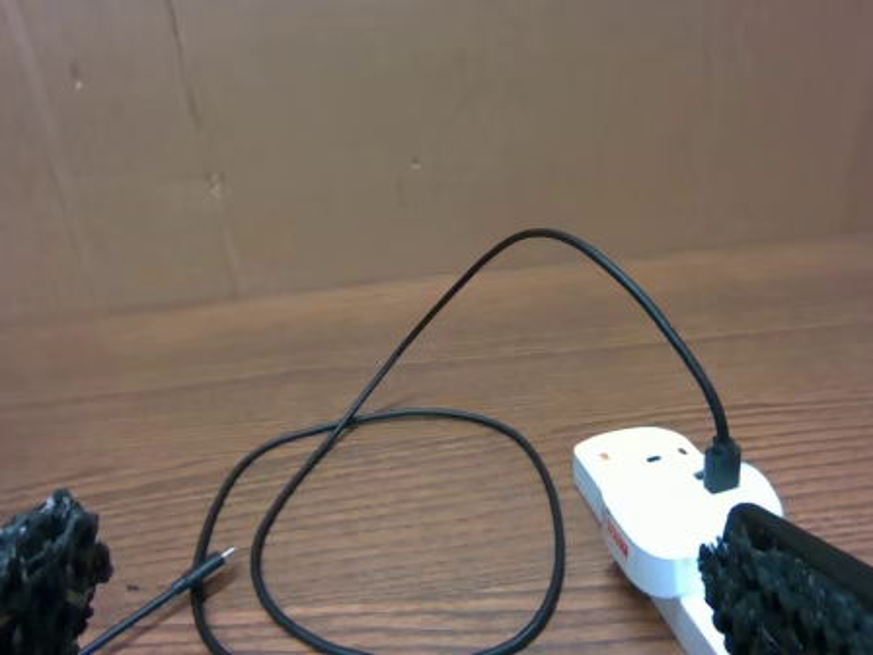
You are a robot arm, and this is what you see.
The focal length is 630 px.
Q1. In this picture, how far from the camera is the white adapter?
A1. 10.1 inches.

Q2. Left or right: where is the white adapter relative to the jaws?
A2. Right.

